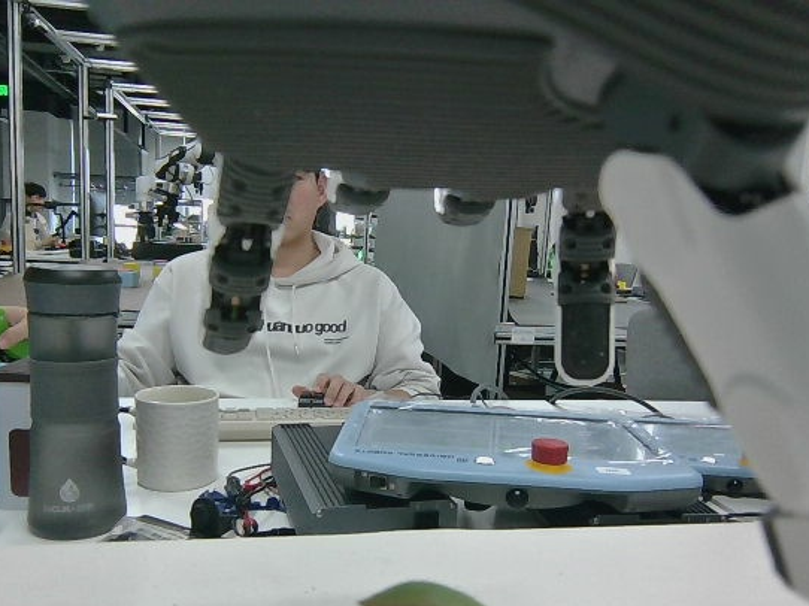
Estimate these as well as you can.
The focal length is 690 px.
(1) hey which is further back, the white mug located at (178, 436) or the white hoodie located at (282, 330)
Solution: the white hoodie
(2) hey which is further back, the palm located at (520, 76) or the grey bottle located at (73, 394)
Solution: the grey bottle
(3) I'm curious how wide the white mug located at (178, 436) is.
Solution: 8.0cm
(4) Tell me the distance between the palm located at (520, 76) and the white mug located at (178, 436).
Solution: 66.4cm
